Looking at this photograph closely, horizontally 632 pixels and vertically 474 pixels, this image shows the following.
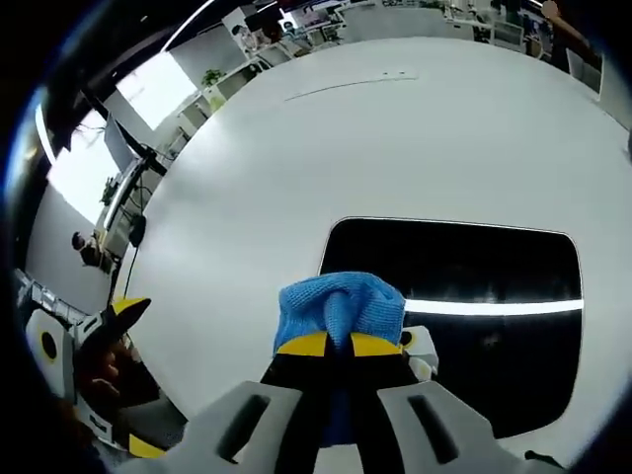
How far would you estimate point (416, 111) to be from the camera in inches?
8.70

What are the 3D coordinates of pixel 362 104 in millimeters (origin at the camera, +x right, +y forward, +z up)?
(55, 266, 210)

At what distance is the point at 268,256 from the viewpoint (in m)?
0.191

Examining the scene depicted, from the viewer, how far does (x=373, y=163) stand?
7.84 inches

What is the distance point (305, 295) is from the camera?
0.111 meters

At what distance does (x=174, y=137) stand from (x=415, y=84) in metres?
5.266

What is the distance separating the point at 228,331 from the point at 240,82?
443.3 centimetres

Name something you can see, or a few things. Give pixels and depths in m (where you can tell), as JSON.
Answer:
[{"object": "dark rectangular mirror", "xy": [474, 326]}, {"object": "bunched blue cleaning cloth", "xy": [339, 303], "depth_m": 0.107}, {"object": "white round table", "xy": [297, 168], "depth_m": 0.237}]

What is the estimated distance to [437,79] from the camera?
252mm

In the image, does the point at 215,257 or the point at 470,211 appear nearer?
the point at 470,211

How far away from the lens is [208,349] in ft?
0.543

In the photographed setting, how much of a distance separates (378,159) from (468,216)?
0.108 m

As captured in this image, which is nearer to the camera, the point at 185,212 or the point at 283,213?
the point at 283,213

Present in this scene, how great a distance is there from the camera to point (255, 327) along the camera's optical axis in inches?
6.34

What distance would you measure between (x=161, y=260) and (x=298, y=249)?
0.905 feet

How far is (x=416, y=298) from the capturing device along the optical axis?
125 millimetres

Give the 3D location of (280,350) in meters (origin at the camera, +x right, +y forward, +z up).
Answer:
(-0.022, 0.086, -0.052)

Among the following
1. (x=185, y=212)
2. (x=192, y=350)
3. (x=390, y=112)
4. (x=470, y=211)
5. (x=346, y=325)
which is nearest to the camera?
(x=346, y=325)
